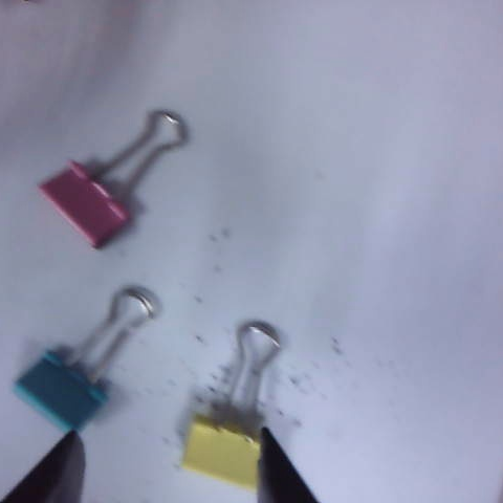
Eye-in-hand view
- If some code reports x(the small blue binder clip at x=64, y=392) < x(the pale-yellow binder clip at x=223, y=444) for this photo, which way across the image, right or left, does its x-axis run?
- Right.
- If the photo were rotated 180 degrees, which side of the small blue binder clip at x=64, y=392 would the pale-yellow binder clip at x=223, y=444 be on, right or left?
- Left.
